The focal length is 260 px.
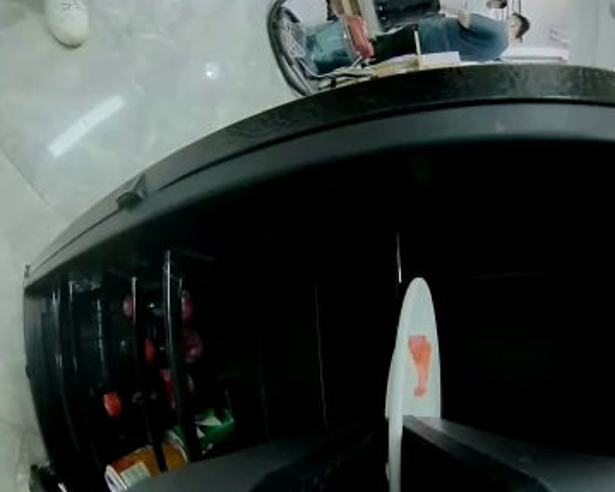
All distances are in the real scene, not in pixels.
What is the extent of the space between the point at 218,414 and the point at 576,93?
0.55 metres

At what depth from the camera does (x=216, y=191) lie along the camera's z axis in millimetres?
118

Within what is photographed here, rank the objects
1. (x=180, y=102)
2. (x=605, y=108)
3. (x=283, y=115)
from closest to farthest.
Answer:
(x=605, y=108) → (x=283, y=115) → (x=180, y=102)

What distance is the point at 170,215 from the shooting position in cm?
13.6

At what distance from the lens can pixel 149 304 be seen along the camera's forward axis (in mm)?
360

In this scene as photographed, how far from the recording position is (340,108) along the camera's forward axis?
0.09 metres

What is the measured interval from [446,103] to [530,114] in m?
0.03

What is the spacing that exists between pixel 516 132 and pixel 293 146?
0.08 metres

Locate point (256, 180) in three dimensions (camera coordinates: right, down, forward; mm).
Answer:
(-21, -26, 107)

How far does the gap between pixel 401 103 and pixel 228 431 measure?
52.1 cm

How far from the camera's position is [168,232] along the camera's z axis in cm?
15.8

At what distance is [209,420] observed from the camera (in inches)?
15.18

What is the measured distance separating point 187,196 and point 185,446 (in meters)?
0.18

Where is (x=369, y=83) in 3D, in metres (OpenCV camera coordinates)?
(0.019, -0.060, 0.088)

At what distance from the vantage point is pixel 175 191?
132 millimetres

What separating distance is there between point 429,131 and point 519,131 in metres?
0.03

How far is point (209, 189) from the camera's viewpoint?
0.12 m

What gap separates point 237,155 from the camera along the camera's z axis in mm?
113

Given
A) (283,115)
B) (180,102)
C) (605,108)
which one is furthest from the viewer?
(180,102)

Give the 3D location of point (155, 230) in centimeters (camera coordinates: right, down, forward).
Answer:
(-9.0, -1.1, 15.5)

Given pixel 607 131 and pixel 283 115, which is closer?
pixel 607 131
